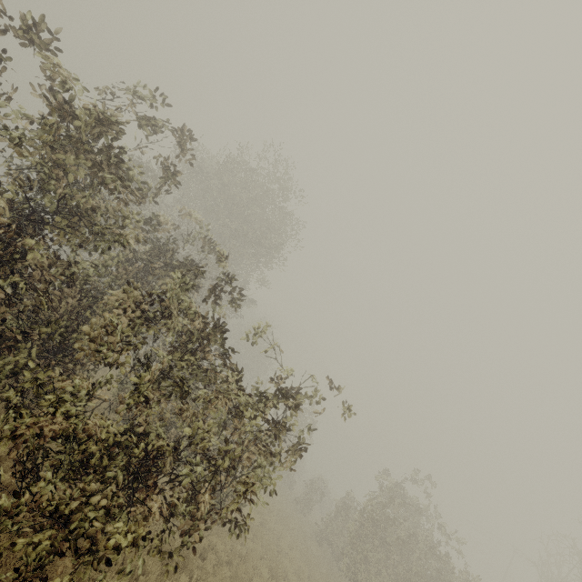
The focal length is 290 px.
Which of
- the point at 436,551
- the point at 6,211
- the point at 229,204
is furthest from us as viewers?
the point at 229,204

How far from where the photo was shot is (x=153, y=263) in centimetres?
818

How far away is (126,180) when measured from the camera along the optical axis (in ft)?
21.7

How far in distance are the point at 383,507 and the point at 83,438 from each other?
16.0 meters

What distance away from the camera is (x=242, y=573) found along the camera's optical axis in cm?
915

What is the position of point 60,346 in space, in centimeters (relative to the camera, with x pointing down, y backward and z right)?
(140, -741, -587)

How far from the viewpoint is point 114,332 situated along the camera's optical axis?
14.6 feet

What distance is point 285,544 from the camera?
1422 cm

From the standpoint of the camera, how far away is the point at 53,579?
5.05m

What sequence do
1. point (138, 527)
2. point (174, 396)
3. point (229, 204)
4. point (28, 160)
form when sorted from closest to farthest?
point (138, 527), point (28, 160), point (174, 396), point (229, 204)

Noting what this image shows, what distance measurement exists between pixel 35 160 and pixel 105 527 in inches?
244

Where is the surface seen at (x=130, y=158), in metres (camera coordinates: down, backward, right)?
(-2.92, -6.42, -3.54)

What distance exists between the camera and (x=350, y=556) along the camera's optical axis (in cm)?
1470

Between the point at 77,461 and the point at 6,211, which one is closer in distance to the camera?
the point at 6,211

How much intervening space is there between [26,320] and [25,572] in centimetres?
570

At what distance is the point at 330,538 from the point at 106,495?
1982 centimetres

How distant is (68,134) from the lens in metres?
5.40

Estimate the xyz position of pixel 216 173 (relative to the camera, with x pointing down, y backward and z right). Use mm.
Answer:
(-7790, -19250, -4903)

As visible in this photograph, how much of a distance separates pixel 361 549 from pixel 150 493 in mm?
14561

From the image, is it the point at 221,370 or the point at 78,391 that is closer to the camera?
the point at 78,391

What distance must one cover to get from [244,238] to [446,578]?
20.5 m

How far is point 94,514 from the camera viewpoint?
3717 mm

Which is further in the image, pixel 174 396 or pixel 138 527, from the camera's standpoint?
pixel 174 396
